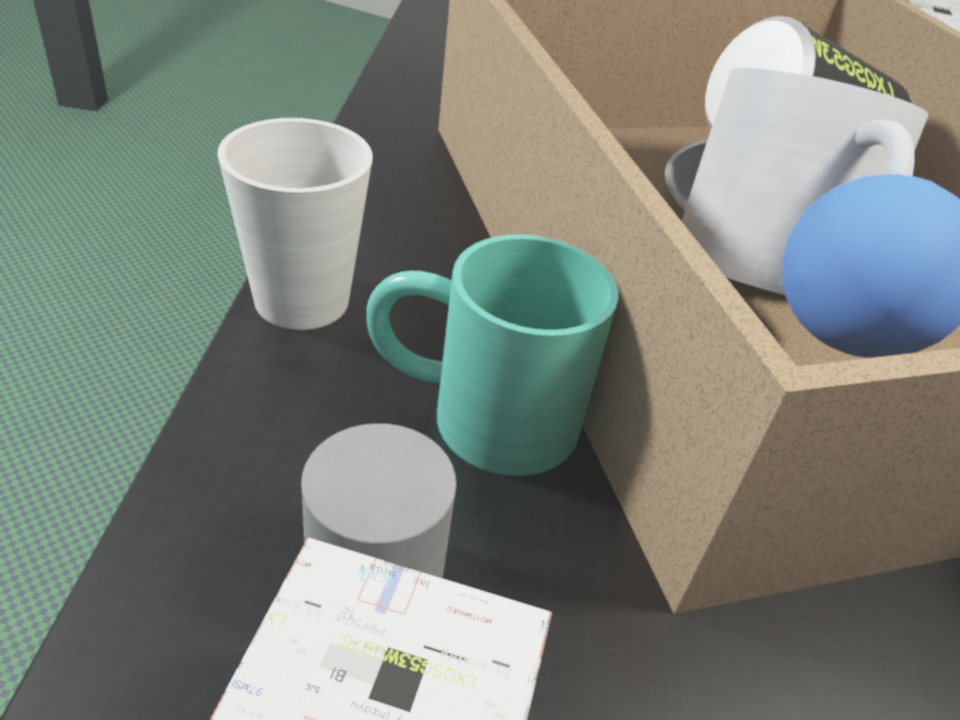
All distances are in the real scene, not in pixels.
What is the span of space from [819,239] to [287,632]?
0.21 m

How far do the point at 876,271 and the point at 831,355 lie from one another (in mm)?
187

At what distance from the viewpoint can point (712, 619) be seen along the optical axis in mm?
316

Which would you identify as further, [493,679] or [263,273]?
[263,273]

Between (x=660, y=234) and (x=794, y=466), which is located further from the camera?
(x=660, y=234)

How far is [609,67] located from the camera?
588 millimetres

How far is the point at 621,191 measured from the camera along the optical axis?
32.5cm

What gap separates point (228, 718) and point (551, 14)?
48.7cm

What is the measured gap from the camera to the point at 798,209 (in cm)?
35.6

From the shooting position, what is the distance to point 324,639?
217 millimetres

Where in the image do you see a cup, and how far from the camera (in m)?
[297, 223], 0.363 m

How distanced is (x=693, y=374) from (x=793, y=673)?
0.393ft

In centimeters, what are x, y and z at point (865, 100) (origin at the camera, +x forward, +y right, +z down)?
(34.2, 16.1, -10.9)

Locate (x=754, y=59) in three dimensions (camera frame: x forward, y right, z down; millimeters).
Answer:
(467, 157, -172)

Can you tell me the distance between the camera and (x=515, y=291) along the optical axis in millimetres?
371

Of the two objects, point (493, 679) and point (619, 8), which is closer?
point (493, 679)

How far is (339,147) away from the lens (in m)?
0.40

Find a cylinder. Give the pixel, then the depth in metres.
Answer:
[381,496], 0.268 metres

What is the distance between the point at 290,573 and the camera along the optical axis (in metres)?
0.23
